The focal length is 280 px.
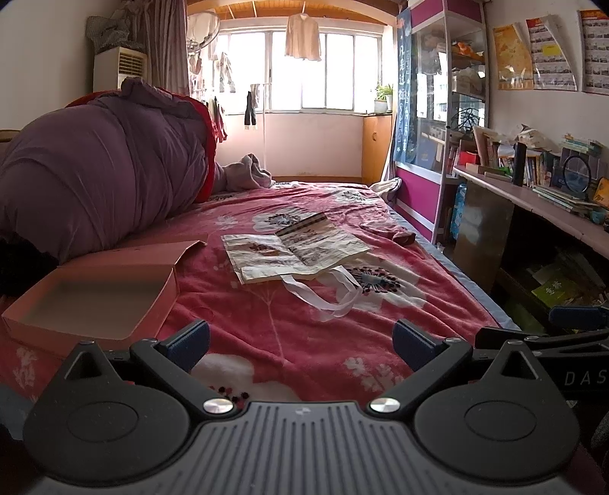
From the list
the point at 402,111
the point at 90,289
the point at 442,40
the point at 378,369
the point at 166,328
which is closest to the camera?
the point at 378,369

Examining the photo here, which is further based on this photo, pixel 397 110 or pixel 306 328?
pixel 397 110

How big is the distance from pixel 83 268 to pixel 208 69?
2872 millimetres

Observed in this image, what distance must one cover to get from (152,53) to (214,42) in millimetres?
829

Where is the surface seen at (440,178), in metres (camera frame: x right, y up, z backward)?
(0.951, 0.509, -1.736)

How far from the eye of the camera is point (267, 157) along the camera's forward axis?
3510mm

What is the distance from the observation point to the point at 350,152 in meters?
3.622

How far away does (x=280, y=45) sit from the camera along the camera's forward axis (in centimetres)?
292.6

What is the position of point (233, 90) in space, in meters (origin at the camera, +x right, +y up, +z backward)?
(-0.799, 1.898, -2.877)

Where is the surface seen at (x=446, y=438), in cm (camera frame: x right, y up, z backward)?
(3.1, -4.0, -4.6)

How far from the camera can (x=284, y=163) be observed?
3569mm

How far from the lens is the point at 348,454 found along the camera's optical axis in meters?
0.046

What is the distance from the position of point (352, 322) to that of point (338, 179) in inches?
137.04

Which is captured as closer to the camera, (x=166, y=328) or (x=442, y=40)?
(x=166, y=328)

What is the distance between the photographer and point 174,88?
81.92 inches

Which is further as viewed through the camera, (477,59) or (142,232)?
(477,59)

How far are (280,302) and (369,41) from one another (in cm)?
401.4

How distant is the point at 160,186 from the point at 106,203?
0.223 m

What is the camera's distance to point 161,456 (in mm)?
41

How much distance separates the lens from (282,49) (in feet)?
9.655

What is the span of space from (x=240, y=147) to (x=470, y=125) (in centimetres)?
269.1

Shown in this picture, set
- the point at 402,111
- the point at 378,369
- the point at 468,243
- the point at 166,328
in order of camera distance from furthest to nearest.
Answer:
1. the point at 402,111
2. the point at 468,243
3. the point at 166,328
4. the point at 378,369

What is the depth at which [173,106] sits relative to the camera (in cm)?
86.5
